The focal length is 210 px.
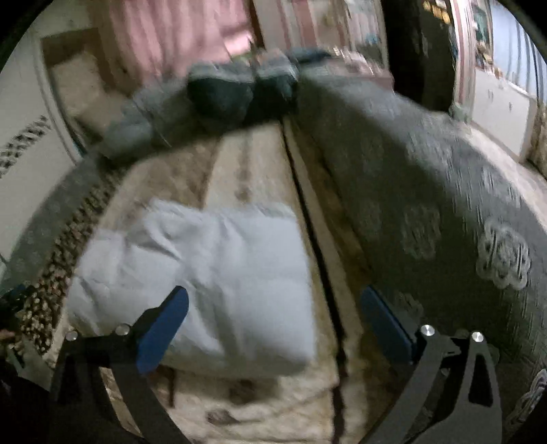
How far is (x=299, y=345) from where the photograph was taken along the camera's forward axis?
191mm

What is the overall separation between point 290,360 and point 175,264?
0.20m

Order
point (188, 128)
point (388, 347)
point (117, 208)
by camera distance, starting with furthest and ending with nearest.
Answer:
point (188, 128), point (117, 208), point (388, 347)

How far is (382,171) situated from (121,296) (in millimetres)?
448

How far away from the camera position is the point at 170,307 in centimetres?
9.1

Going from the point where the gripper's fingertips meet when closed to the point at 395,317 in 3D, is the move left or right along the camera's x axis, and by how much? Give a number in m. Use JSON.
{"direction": "right", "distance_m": 0.051}

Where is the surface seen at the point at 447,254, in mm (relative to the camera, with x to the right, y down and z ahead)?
(187, 33, 170)

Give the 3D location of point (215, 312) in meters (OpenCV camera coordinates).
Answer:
(-0.069, 0.103, 0.224)

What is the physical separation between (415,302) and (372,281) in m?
0.11

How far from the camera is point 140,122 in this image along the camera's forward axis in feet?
3.40

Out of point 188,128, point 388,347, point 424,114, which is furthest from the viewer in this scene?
point 188,128

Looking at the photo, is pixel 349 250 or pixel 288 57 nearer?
pixel 349 250

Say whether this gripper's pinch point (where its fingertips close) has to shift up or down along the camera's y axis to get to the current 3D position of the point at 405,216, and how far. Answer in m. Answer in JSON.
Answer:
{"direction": "up", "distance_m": 0.047}

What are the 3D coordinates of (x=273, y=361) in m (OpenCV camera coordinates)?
(-0.002, 0.147, 0.191)

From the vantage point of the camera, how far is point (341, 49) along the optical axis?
116.8cm

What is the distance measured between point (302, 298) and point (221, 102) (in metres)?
0.97

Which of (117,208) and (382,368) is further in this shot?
(117,208)

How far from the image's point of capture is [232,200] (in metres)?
0.58

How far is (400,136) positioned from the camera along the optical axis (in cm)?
26.4

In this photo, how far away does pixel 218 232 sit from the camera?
30.9cm

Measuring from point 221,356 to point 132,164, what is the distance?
4.367ft

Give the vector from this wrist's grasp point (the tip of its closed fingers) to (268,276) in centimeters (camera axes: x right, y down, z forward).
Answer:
(-0.9, 2.5, 11.1)

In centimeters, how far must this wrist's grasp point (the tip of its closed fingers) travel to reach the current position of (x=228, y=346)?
13.7

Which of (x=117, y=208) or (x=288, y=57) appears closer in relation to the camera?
(x=117, y=208)

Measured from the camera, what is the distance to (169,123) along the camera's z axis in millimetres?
1006

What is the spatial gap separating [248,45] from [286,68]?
1248mm

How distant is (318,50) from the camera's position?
3.240ft
